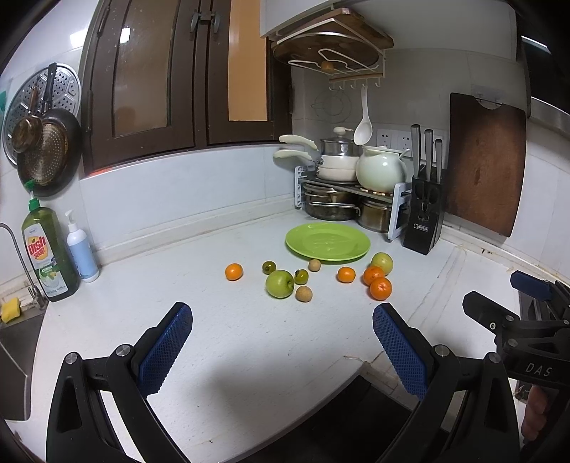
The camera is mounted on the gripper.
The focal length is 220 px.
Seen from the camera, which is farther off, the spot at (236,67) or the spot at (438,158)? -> The spot at (236,67)
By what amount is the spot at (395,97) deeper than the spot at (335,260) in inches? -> 3.0 in
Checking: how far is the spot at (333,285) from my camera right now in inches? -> 16.3 in
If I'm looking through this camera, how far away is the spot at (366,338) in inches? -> 11.4 in
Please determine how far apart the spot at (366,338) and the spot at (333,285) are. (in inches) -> 5.6 in
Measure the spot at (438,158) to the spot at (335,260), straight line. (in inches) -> 13.7 in
